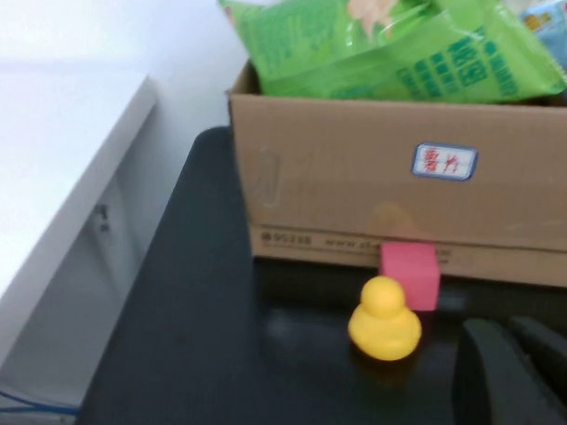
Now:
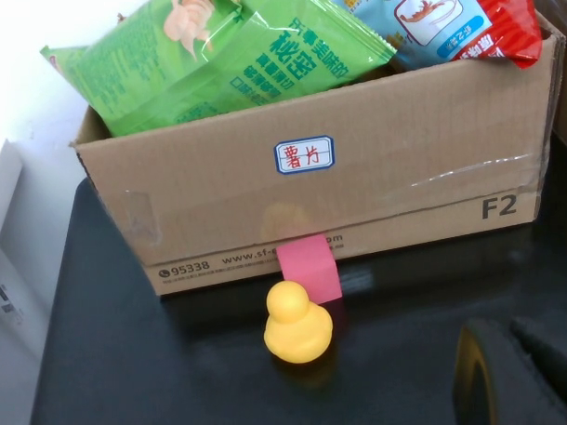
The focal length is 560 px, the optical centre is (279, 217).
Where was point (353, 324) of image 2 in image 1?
[440, 340]
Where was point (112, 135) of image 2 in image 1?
[263, 93]
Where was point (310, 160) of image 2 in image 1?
[447, 168]
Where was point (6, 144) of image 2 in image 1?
[146, 80]
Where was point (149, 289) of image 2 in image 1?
[246, 247]
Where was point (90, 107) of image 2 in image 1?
[250, 63]
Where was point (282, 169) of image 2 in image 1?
[415, 170]
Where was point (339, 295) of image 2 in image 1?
[432, 308]
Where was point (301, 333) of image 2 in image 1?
[388, 332]
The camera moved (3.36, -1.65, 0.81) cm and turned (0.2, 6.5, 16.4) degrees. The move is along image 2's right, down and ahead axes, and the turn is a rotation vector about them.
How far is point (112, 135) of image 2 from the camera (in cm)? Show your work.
Same point in image 1: (263, 93)
Lens distortion: small
With the camera's turn undone = (263, 93) rotated by (-0.2, -6.5, -16.4) degrees = (165, 112)
Shift in x = 165 - 112 = 53 px
Pixels from centre = 165 - 279 = -114 px
Depth = (focal length · move right - pixels from centre · move ahead) / shift = (560 · 3.36 - (-114) · 0.81) / 53 = (1881.6 - (-92.34)) / 53 = 1973.94 / 53 = 37.2 cm
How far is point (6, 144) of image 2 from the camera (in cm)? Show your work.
Same point in image 1: (146, 80)
Lens distortion: small
With the camera's turn undone = (146, 80) rotated by (-0.2, -6.5, -16.4) degrees = (43, 131)
Shift in x = 43 - 6 = 37 px
Pixels from centre = 43 - 279 = -236 px
Depth = (focal length · move right - pixels from centre · move ahead) / shift = (560 · 3.36 - (-236) · 0.81) / 37 = (1881.6 - (-191.16)) / 37 = 2072.76 / 37 = 56.0 cm
